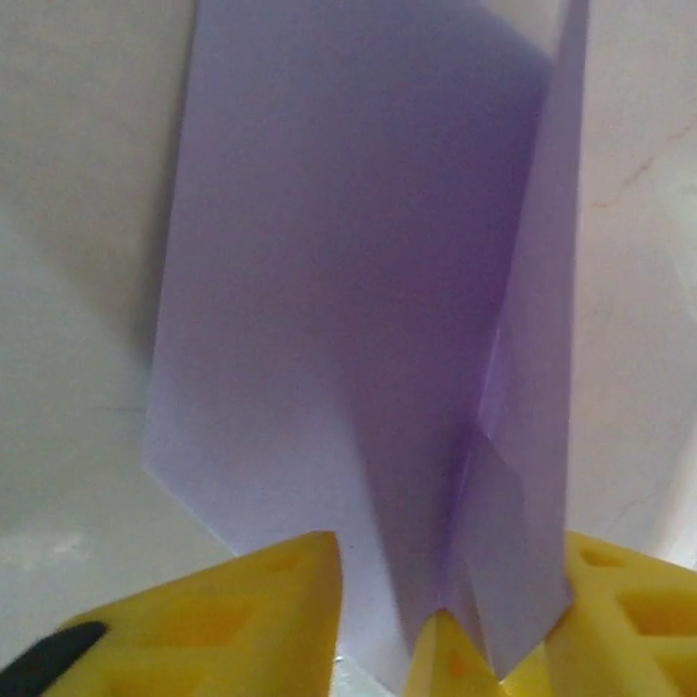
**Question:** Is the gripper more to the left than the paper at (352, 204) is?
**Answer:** no

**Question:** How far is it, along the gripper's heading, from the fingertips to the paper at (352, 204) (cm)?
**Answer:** About 4.8 cm along the axis.

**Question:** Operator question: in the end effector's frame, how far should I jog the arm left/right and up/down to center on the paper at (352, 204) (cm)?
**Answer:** Shift 1.8 cm to the left and 4.8 cm up.

